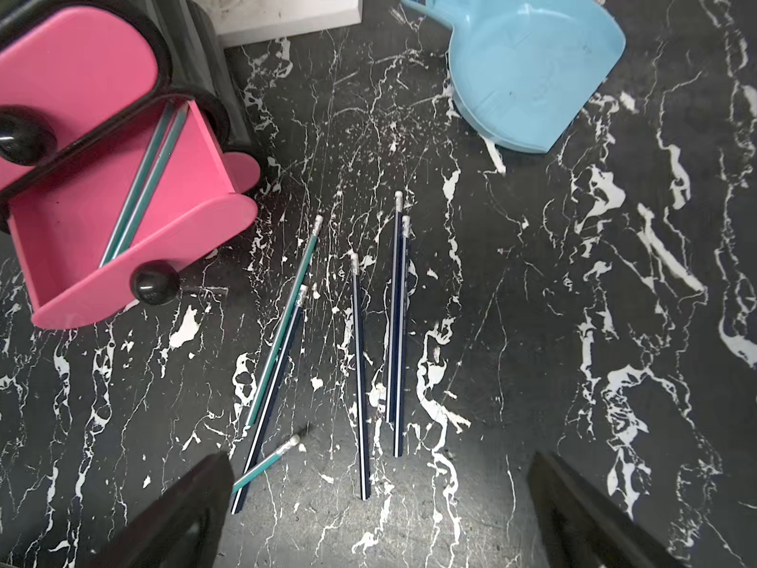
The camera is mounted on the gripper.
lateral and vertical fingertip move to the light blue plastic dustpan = right: 139 millimeters; up: 137 millimeters
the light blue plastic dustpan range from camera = 294 millimeters
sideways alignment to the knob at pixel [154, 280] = left: 163 millimeters
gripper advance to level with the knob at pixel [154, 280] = 139 millimeters
